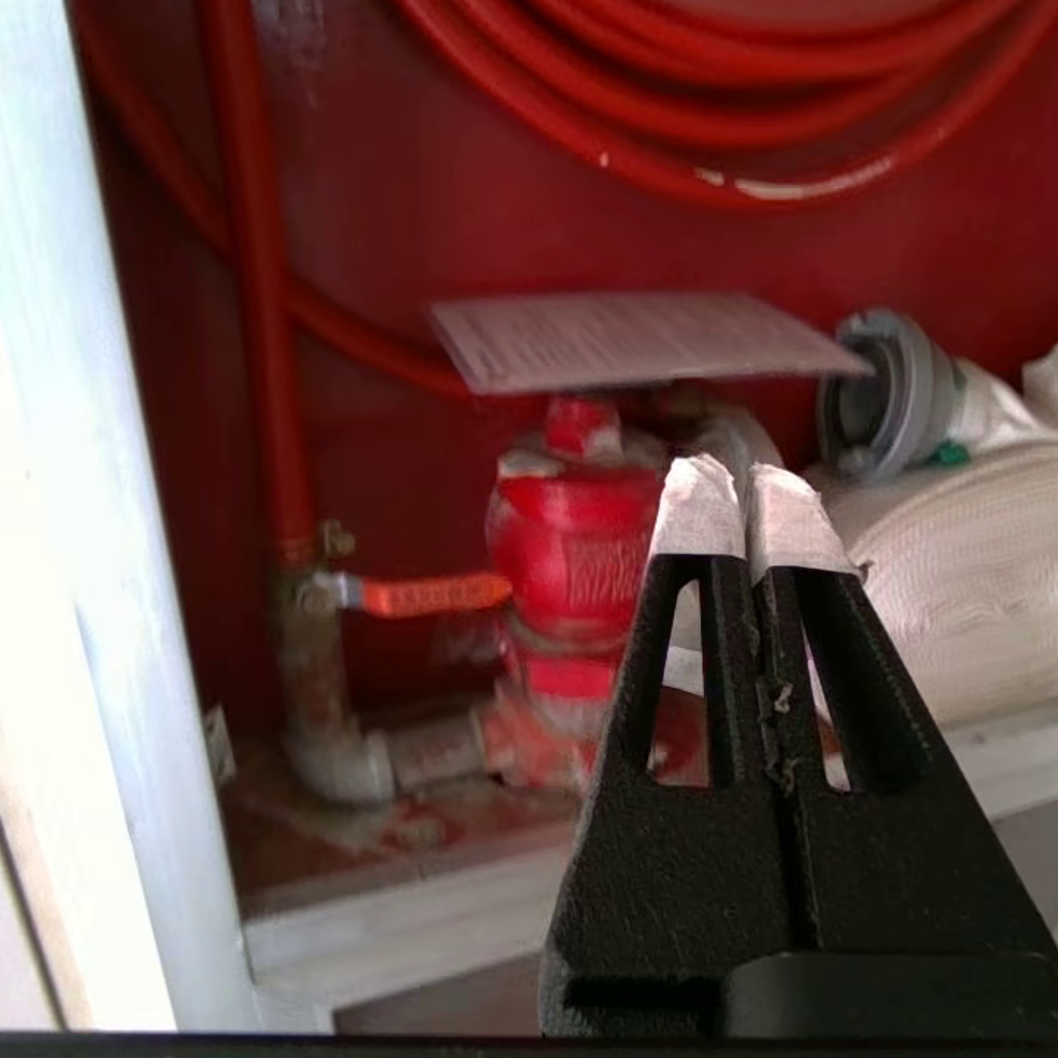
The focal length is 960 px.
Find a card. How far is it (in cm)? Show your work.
Location: (634, 337)
Edge pixels: (444, 348), (820, 332)
Apparent span = sqrt((820 - 444)^2 + (348 - 332)^2) = 376 px
Actual span ≈ 20.1 cm
Depth = focal length * actual span / apparent span = 960 * 20.1 / 376 = 51.3 cm
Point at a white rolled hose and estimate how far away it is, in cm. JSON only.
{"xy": [1010, 566], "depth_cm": 64.1}
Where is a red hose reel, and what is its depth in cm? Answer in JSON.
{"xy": [731, 128], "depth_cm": 49.4}
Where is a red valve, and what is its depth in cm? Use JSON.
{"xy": [576, 544], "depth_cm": 50.2}
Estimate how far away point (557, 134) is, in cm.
47.3
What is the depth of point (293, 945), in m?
0.481
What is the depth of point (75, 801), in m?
0.596
